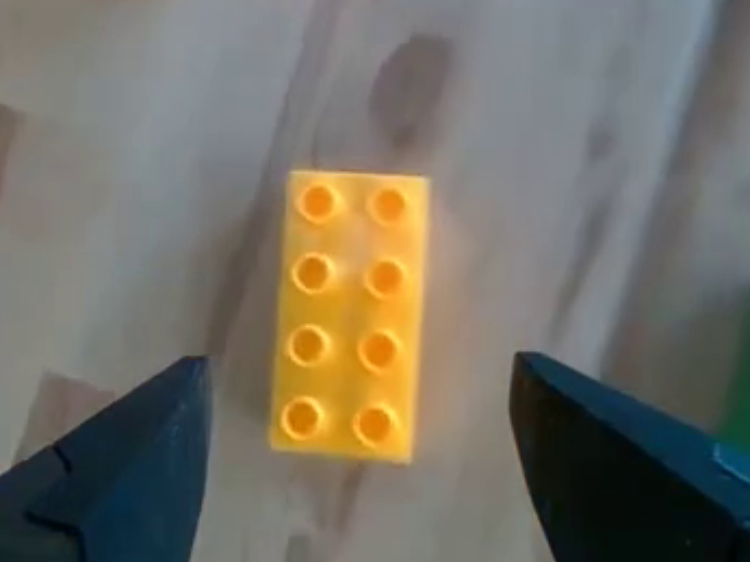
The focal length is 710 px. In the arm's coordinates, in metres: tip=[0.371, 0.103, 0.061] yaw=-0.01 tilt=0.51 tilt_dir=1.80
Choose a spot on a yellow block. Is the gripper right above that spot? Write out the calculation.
Yellow block: pixel (352, 313)
Spot straight below the gripper: (378, 374)
Error right in the image ≈ -0.005 m
Error up in the image ≈ 0.014 m
Image right, in the arm's axes = (cos(yaw), sin(yaw)) = (cos(-0.01), sin(-0.01)) = (1.000, -0.010)
Image up, in the arm's axes = (-sin(yaw), cos(yaw)) = (0.010, 1.000)
Move = error right × image right + error up × image up = -0.005 × (1.000, -0.010) + 0.014 × (0.010, 1.000) = (-0.005, 0.014) m
New position = tip + move = (0.371, 0.103) + (-0.005, 0.014) = (0.366, 0.117) m
Length of the move = √((-0.005)² + 0.014²) = 0.015 m
Lined up (within 0.02 m)? 0.015 < 0.02, so yes
